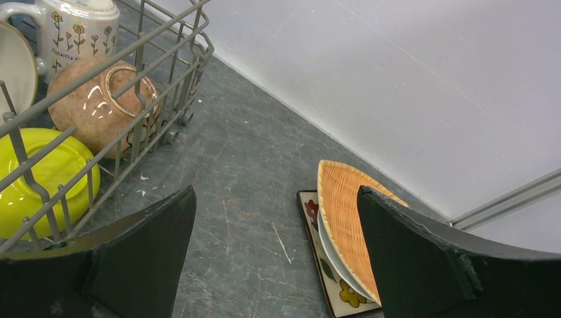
the woven tan plate at (344,212) depth along approach from the gripper tips: 158 mm
the white plate at (334,255) side relative to gripper (left/right): Right
fingertip distance (the flower-patterned flat tile at (325,278)): 332 mm
the woven tan plate at (344,212) lateral offset from jaws: 113 mm to the right
